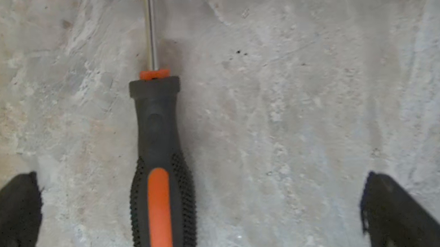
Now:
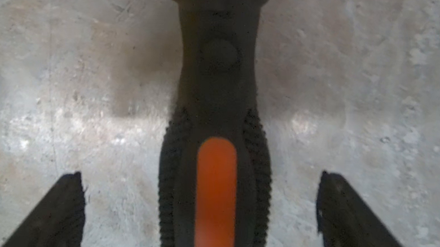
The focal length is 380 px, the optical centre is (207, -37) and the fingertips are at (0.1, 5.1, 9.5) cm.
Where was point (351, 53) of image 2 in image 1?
[237, 119]
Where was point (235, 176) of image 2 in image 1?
[169, 190]
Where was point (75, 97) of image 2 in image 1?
[81, 170]
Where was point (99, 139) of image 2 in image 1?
[96, 196]
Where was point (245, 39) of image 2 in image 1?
[168, 112]
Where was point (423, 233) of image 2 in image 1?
[310, 240]
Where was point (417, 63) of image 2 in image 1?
[276, 121]
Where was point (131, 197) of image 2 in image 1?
[118, 239]
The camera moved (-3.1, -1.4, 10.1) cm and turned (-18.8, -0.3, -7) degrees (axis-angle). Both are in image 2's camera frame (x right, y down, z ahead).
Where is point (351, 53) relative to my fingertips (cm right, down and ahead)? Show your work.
Match in image 1: (237, 119)
Lens distortion: small
Corrected for the turn = (237, 119) rotated by (18.8, 0.3, 7) degrees = (226, -11)
Shift in x = 226 − 351 = -125 px
Pixels from centre = 226 − 207 = 19 px
Depth = (focal length × move right − pixels from centre × move ahead) / shift = (380 × (-3.1) − 19 × 10.1) / (-125) = (-1178 − 191.9) / (-125) = -1369.9 / (-125) = 11.0 cm
Right of the camera ≈ 4.2 cm
Down from the camera ≈ 2.4 cm
Offset = (right, down, depth) − fingertips = (4.2, 2.4, 11.0) − (0.1, 5.1, 9.5) = (4.1, -2.7, 1.5) cm
If I closed now, would that point be between the fingertips? no
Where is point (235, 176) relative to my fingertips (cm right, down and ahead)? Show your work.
Match in image 1: (169, 190)
Lens distortion: small
Corrected for the turn = (169, 190) rotated by (18.8, 0.3, 7) degrees = (158, 39)
Shift in y = 39 − 176 = -137 px
Pixels from centre = 39 − (-37) = 76 px
Depth = (focal length × move down − pixels from centre × move ahead) / shift = (380 × (-1.4) − 76 × 10.1) / (-137) = (-532 − 767.6) / (-137) = -1299.6 / (-137) = 9.5 cm
Right of the camera ≈ 0.7 cm
Down from the camera ≈ 5.0 cm
Offset = (right, down, depth) − fingertips = (0.7, 5.0, 9.5) − (0.1, 5.1, 9.5) = (0.6, -0.1, 0.0) cm
If I closed now, would that point be between the fingertips? yes
